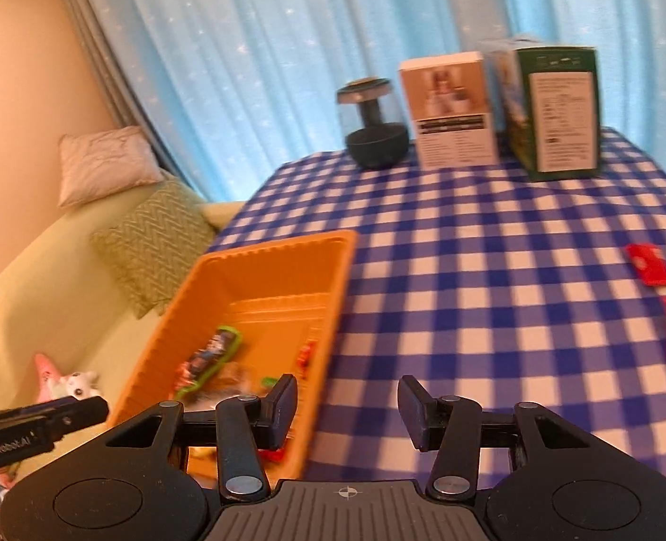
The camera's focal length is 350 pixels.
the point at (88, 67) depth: 46.9 inches.
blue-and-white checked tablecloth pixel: (490, 264)
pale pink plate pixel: Can't see any pale pink plate.
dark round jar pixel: (376, 127)
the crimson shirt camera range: Not in this picture.
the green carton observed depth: 15.3 inches.
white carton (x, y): (452, 112)
